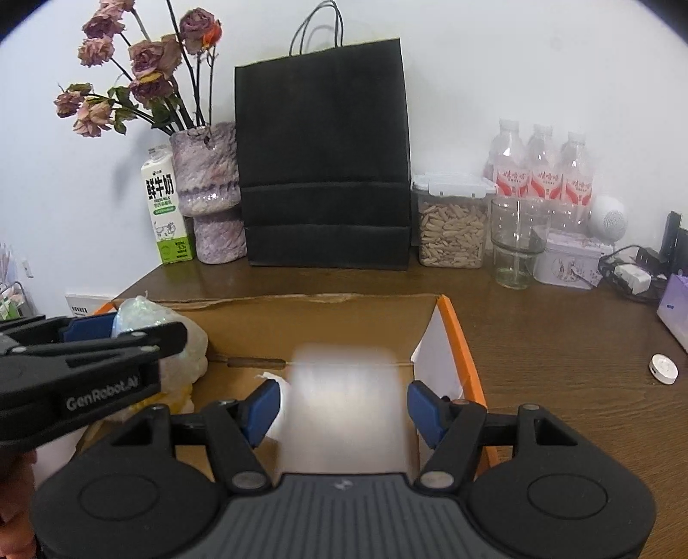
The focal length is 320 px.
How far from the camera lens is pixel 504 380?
0.249 metres

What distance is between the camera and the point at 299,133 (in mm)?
390

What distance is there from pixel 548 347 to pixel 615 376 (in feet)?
0.276

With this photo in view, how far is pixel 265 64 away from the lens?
0.348 meters

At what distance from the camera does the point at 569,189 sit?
38.7cm

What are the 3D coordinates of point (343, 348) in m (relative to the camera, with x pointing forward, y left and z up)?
(0.272, 0.001, -0.032)

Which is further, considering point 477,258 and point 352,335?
point 477,258

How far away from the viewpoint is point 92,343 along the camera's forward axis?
0.098m

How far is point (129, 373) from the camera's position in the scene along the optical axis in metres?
0.094

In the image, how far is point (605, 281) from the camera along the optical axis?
0.386m

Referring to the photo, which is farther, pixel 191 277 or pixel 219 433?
pixel 191 277

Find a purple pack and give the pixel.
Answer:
(677, 305)

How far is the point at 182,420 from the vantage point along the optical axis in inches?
3.28

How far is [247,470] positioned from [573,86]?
0.628 meters

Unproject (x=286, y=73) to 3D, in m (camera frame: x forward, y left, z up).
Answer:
(0.349, 0.081, 0.330)

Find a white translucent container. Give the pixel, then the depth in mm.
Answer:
[344, 400], 245 mm

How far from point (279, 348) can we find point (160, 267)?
1.406 ft

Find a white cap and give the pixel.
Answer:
(664, 368)

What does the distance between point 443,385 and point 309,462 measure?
0.102m

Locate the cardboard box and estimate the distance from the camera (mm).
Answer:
[467,357], 172 mm

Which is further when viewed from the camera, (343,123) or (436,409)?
(343,123)
